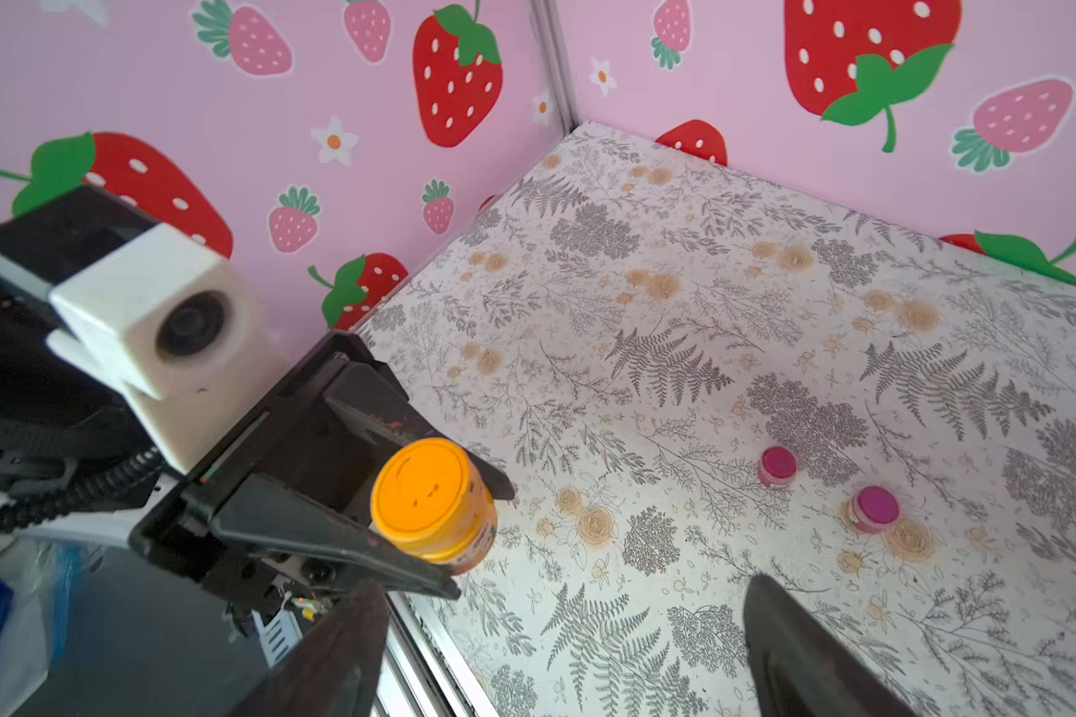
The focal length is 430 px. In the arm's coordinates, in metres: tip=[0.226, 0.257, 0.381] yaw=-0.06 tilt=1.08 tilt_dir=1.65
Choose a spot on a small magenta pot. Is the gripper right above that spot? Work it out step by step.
Small magenta pot: pixel (775, 464)
Spot straight below the gripper: (663, 660)
Offset right in the image ≈ 0.129 m
Offset up in the image ≈ 0.151 m
Image right, in the arm's axes = (cos(yaw), sin(yaw)) = (cos(-0.06), sin(-0.06)) = (0.998, -0.060)
Image up, in the arm's axes = (-sin(yaw), cos(yaw)) = (0.060, 0.998)
Move = offset right × image right + offset up × image up = 0.129 × (0.998, -0.060) + 0.151 × (0.060, 0.998) = (0.138, 0.143) m
New position = tip + move = (0.226, 0.257) + (0.138, 0.143) = (0.364, 0.400) m
Distance to move = √(0.138² + 0.143²) = 0.199 m
Lined up (within 0.02 m)? 0.199 ≥ 0.02, so no
